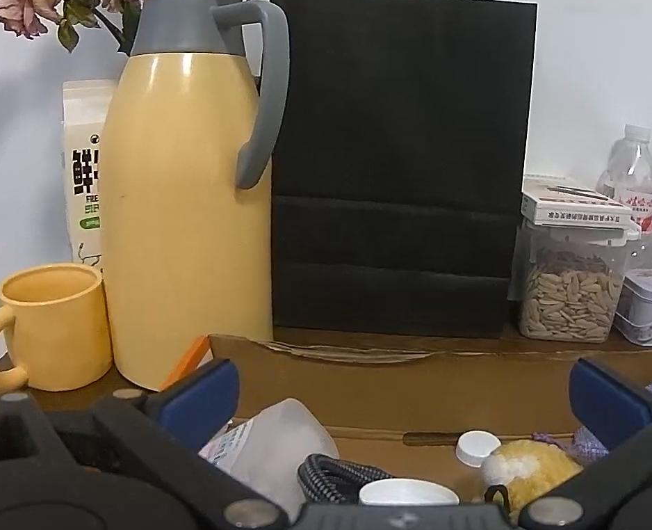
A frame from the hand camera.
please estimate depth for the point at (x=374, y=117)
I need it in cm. roughly 45.8 cm
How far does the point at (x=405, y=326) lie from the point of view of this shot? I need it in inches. roughly 19.7 in
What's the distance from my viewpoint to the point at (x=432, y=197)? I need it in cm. roughly 46.7 cm
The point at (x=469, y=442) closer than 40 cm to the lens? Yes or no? yes
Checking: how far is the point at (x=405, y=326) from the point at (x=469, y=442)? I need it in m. roughly 0.193 m
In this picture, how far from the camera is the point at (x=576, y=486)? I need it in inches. roughly 2.5 in
